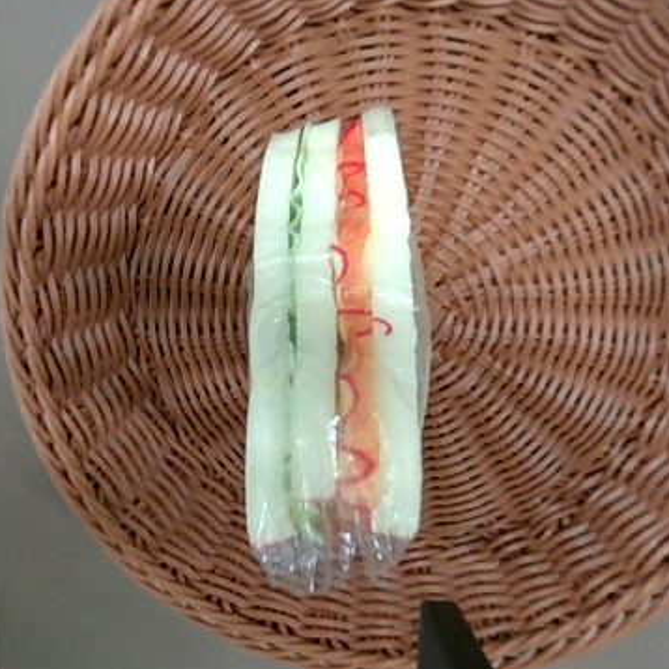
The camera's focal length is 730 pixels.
- the sandwich at (x=335, y=350) side relative to gripper (left/right): right
- the reddish-brown wicker basket at (x=595, y=292) z-depth (cm): 28
- jaw alignment to the reddish-brown wicker basket at (x=595, y=292) (cm; use signs: + is right and down): (14, -7)
- Vertical direction from the gripper axis to the sandwich at (x=335, y=350) in wrist view: up
